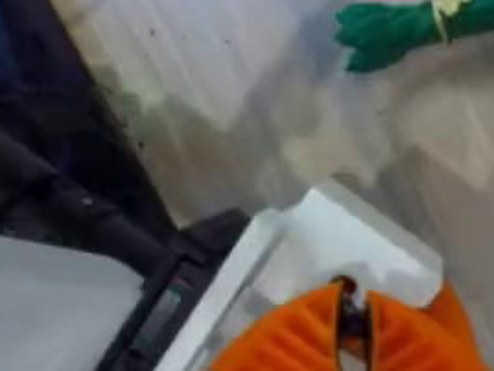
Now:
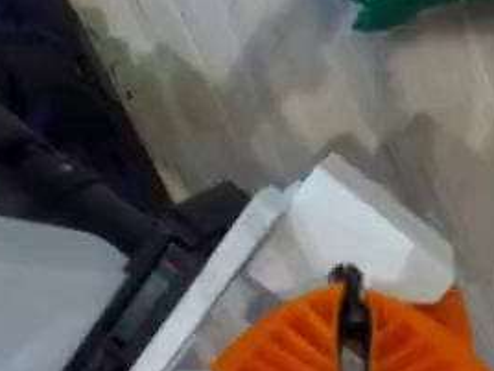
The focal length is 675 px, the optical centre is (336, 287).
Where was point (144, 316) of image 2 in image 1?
[158, 329]
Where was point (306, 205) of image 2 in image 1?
[304, 222]
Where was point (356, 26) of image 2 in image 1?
[348, 69]
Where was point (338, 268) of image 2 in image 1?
[335, 278]
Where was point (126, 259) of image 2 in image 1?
[141, 278]
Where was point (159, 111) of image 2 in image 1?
[170, 158]
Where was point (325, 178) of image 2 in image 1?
[320, 196]
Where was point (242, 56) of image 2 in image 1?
[245, 102]
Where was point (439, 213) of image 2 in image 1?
[436, 237]
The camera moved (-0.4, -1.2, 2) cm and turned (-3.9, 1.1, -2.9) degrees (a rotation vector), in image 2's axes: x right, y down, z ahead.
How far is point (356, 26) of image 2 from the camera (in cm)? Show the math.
Same point in image 1: (348, 69)
Lens distortion: small
Without the rotation = (348, 69) rotated by (3.9, -1.1, 2.9) degrees = (348, 18)
Shift in x = 348 - 356 = -8 px, too small to triangulate
Depth ≈ 34.2 cm
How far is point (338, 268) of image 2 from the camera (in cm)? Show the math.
Same point in image 1: (335, 278)
Lens distortion: small
Without the rotation = (335, 278) rotated by (3.9, -1.1, 2.9) degrees = (324, 232)
Shift in y = 232 - 268 = -36 px
Pixels from centre = 232 - 287 = -55 px
Depth = (focal length * move down - pixels from centre * move ahead) / shift = (675 * (-1.2) - (-55) * 2) / (-36) = (-810 - (-110)) / (-36) = -700 / (-36) = 19.4 cm
